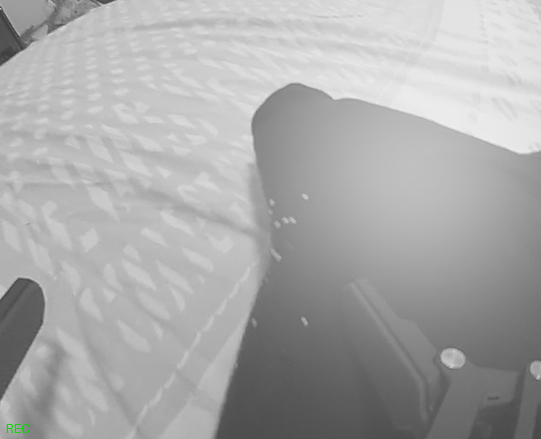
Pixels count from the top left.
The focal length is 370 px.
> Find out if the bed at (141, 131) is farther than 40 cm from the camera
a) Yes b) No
b
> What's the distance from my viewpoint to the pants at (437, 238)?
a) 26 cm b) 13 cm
b
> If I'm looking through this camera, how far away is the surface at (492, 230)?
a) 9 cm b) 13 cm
b
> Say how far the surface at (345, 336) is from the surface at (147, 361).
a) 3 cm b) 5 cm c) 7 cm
c
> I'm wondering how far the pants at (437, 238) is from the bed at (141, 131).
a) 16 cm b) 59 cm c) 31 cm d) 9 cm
a
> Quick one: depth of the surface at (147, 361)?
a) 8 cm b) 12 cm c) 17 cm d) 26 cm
b
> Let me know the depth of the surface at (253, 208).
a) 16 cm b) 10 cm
a
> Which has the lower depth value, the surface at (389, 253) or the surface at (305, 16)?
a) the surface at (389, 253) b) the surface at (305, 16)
a
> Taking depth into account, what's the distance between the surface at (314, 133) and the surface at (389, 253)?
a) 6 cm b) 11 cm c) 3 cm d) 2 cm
a
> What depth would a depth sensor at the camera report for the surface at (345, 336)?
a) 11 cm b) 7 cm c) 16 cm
a
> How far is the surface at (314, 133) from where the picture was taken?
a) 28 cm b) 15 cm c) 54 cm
b
